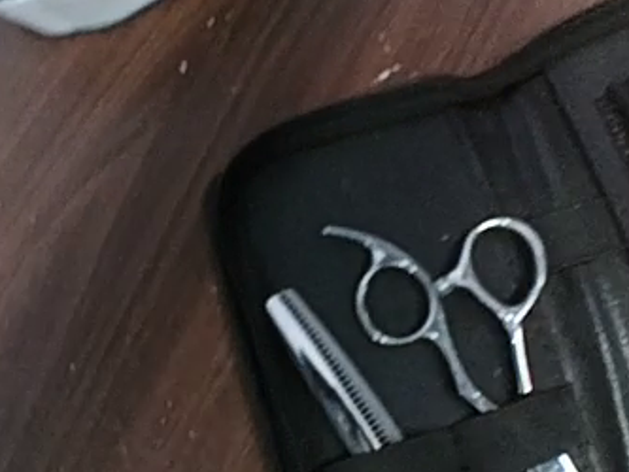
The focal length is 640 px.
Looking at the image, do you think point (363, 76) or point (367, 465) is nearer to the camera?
point (367, 465)

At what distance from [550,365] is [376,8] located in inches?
5.51

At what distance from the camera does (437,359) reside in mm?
176

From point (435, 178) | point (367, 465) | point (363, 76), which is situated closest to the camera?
point (367, 465)

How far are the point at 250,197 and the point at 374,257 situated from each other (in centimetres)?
4.5

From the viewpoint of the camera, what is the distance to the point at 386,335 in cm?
18.0

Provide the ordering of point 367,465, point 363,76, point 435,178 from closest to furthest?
point 367,465 < point 435,178 < point 363,76

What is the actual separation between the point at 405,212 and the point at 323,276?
3.2 centimetres

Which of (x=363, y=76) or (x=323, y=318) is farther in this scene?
(x=363, y=76)

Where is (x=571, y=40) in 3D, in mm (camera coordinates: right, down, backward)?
(87, -67, -197)

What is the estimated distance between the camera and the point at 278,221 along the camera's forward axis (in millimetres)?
198

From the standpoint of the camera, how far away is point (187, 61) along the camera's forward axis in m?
0.23

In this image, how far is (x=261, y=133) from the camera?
21.7cm

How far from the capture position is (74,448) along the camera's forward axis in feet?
0.64

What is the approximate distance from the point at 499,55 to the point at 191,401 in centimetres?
15.6

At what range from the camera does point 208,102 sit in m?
0.23

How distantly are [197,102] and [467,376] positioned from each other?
0.441 ft

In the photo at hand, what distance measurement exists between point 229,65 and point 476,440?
156mm

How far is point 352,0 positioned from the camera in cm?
23.0

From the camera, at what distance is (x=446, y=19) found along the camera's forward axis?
0.22 m

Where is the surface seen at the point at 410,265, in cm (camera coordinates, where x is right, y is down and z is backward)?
(2.8, 0.8, -18.2)

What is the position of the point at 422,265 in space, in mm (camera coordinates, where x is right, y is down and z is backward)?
(32, 8, -186)
